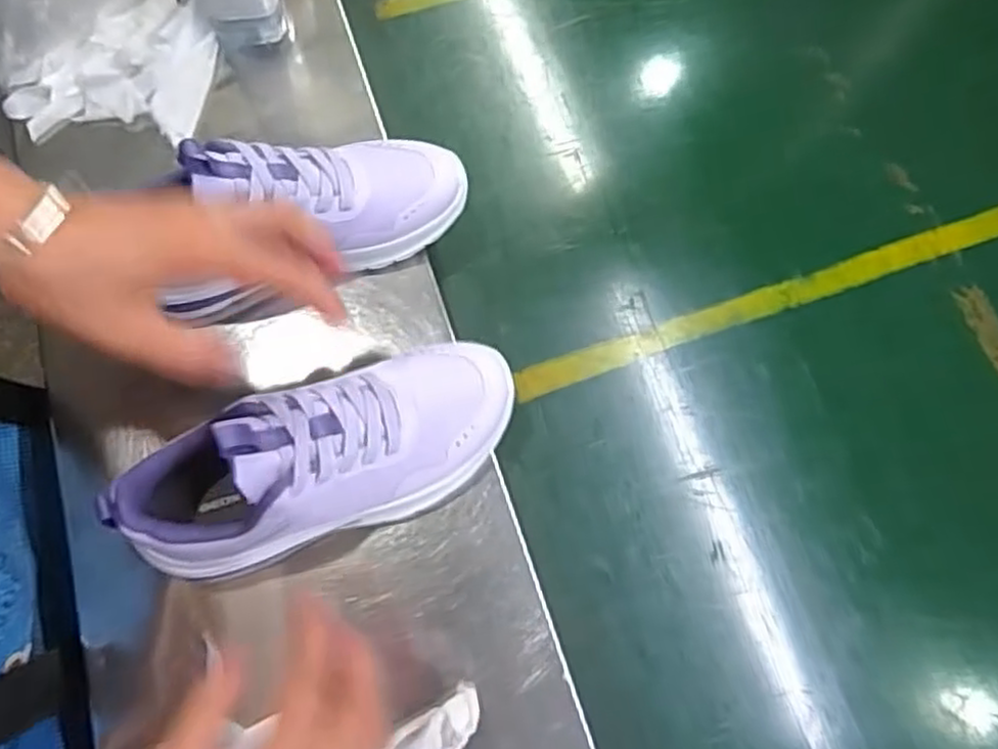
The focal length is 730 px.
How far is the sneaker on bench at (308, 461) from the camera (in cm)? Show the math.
Opposite edges: (107, 522), (515, 385)
True span: about 23.7 cm
Span in pixels = sqrt((515 - 107)^2 + (522 - 385)^2) = 430 px
Distance = focal length * true span / span in pixels = 730 * 23.7 / 430 = 40.2 cm
